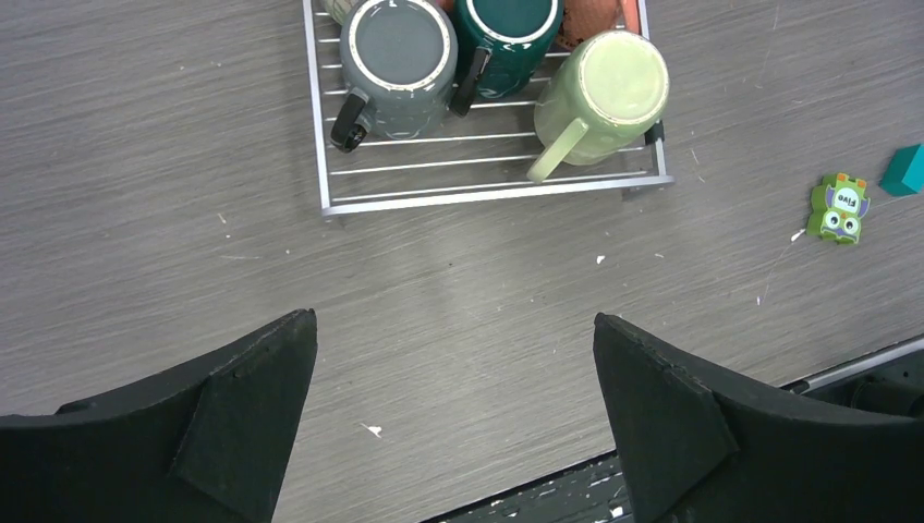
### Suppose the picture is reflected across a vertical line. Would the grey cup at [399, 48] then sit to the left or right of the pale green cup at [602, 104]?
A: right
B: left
A: right

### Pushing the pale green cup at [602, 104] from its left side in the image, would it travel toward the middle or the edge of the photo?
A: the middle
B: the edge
B: the edge

